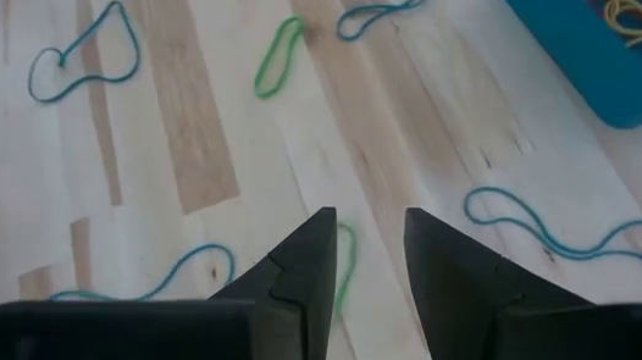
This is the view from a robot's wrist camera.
the teal bin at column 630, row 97 sideways distance from gripper ... right 18.4 cm
depth at the teal bin ... 25.7 cm
